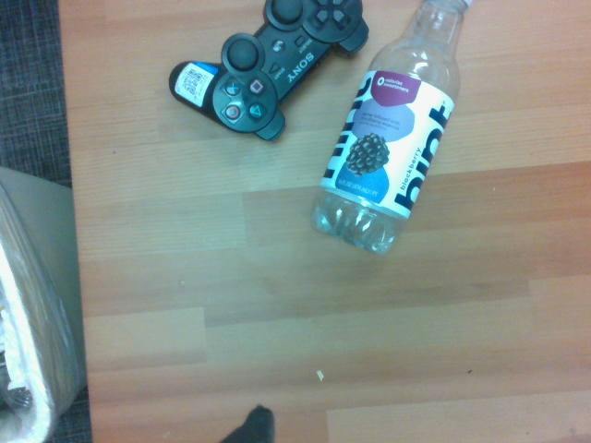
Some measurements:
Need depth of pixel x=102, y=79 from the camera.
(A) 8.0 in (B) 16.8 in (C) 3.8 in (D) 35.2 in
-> B
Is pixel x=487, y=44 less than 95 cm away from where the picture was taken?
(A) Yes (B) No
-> A
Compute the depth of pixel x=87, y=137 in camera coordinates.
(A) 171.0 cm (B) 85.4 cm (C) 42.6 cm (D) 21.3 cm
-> C
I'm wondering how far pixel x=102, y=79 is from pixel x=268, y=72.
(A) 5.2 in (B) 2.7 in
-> A
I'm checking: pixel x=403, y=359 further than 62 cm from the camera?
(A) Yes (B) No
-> B
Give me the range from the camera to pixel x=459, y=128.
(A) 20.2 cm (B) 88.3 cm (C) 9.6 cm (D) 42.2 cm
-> D
